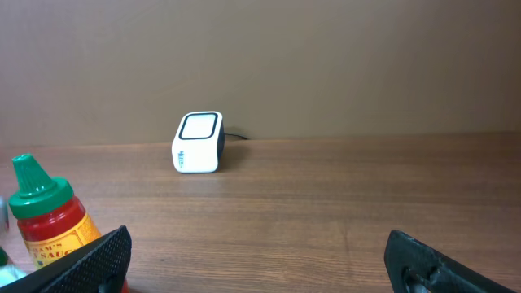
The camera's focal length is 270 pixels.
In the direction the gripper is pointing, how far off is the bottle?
8.6 cm
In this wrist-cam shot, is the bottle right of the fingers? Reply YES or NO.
NO
